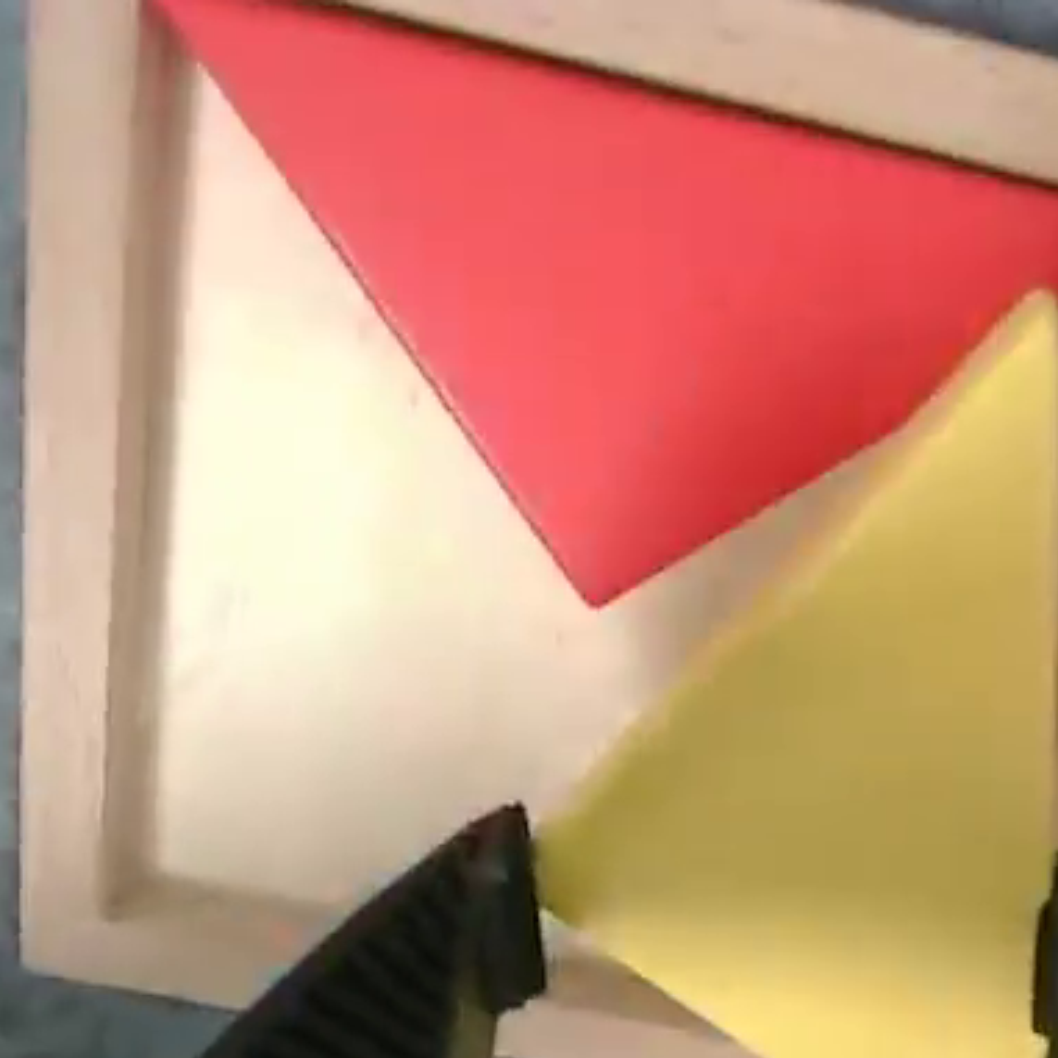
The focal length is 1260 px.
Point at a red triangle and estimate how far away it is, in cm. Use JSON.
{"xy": [631, 309], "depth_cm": 12.5}
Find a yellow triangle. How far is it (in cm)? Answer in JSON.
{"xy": [867, 806], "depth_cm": 12.2}
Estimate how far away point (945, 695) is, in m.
0.120
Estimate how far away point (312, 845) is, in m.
0.160
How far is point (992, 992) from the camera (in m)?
0.126
